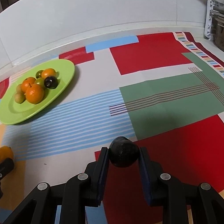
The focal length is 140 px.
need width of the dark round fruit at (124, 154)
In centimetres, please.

2.5

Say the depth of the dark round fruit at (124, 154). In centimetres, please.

10.1

